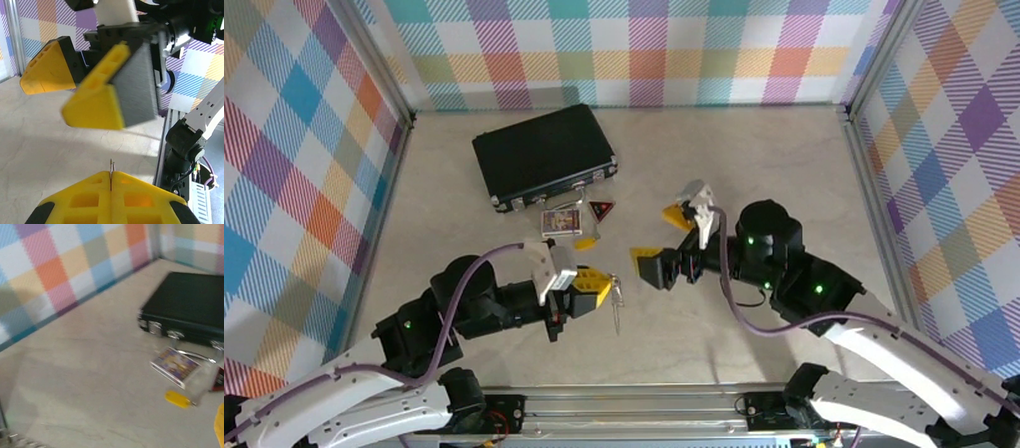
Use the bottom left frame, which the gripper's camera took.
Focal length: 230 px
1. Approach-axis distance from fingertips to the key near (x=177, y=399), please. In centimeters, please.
Looks like 25.7 centimeters.
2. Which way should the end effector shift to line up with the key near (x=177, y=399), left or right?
Right.
